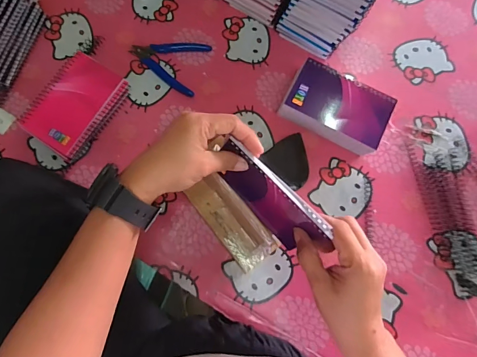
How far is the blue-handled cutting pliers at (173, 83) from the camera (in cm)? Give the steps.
Opposite edges: (130, 51), (212, 51)
Physical span across the line of sight ≈ 12.3 cm
Span in the image = 212 - 130 = 82 px
Focal length ≈ 340 px
Depth = focal length * physical span / span in the image = 340 * 12.3 / 82 = 51.0 cm
